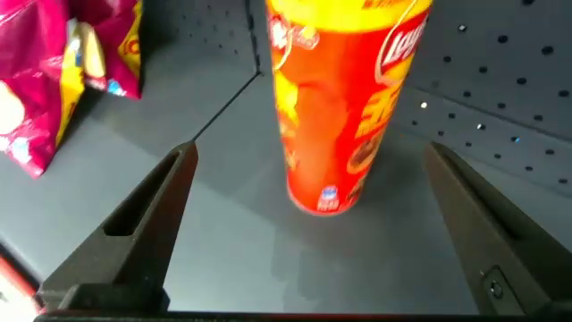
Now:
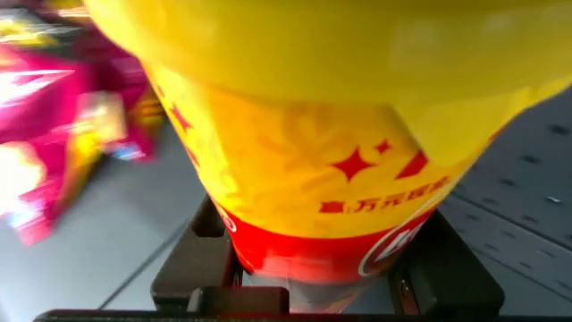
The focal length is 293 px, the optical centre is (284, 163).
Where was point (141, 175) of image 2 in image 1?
[132, 112]
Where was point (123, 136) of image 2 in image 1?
[109, 72]
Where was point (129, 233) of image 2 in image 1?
[128, 164]
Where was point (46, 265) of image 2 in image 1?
[51, 197]
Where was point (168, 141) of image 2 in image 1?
[155, 79]
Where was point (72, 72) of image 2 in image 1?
out of view
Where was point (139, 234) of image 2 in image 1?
[139, 164]
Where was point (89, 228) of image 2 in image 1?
[88, 163]
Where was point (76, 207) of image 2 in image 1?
[70, 146]
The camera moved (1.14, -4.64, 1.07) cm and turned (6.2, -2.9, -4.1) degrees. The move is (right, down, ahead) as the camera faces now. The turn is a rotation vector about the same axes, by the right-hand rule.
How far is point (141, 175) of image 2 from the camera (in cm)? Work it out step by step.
In image 1: (132, 112)
Lens distortion: small
Corrected for the turn = (132, 112) rotated by (-6.2, 2.9, 4.1) degrees = (155, 135)
Shift in y = 135 − 175 = -40 px
Pixels from centre = 135 − 163 = -28 px
Depth = (focal length × move down − pixels from centre × move ahead) ÷ shift = (293 × (-4.64) − (-28) × 1.07) ÷ (-40) = (-1359.52 − (-29.96)) ÷ (-40) = -1329.56 ÷ (-40) = 33.2 cm
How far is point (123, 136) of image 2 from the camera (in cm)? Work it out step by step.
In image 1: (109, 72)
Lens distortion: small
Corrected for the turn = (109, 72) rotated by (-6.2, 2.9, 4.1) degrees = (139, 97)
Shift in y = 97 − 136 = -39 px
Pixels from centre = 97 − 163 = -66 px
Depth = (focal length × move down − pixels from centre × move ahead) ÷ shift = (293 × (-4.64) − (-66) × 1.07) ÷ (-39) = (-1359.52 − (-70.62)) ÷ (-39) = -1288.9 ÷ (-39) = 33.0 cm
